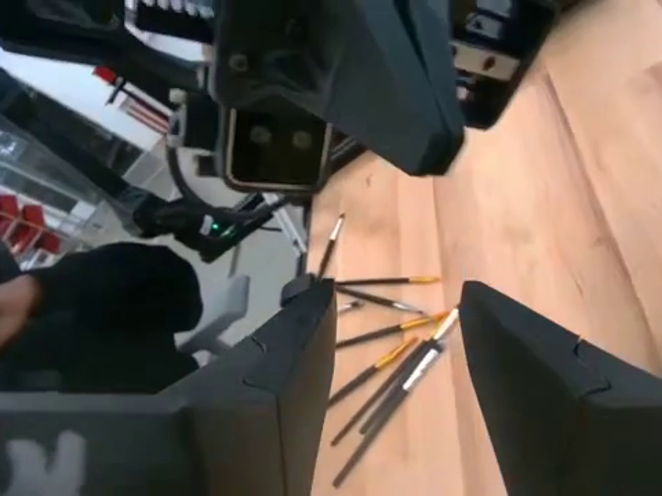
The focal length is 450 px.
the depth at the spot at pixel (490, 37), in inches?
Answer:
6.5
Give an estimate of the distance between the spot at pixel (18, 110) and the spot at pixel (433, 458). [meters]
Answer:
0.707
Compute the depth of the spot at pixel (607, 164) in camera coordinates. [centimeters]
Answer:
31.7
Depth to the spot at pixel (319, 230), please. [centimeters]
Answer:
58.5
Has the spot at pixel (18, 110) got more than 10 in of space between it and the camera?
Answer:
Yes.
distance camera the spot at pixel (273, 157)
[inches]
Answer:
7.7
